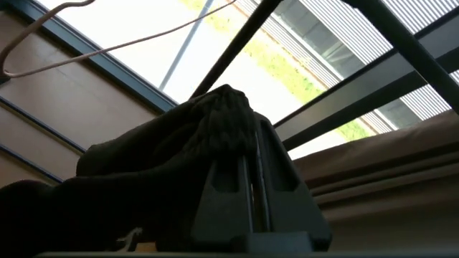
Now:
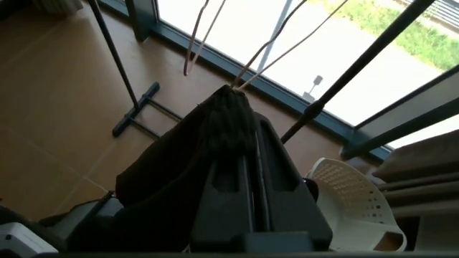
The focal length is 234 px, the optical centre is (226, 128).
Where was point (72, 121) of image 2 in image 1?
out of view
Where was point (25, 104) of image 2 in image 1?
out of view
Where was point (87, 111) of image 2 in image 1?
out of view
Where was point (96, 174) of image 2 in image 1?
out of view
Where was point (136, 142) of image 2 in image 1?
out of view
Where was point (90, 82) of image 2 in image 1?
out of view
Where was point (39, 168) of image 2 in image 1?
out of view
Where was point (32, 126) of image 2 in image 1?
out of view
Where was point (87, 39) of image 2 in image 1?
out of view
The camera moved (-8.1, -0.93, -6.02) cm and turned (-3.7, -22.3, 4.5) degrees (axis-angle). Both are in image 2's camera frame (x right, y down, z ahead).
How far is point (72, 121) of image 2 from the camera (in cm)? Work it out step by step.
Match in image 1: out of view, so can't triangulate
Estimated depth ≈ 137.4 cm
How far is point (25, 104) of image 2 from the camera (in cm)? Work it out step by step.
Match in image 1: out of view, so can't triangulate
Estimated depth ≈ 138.8 cm
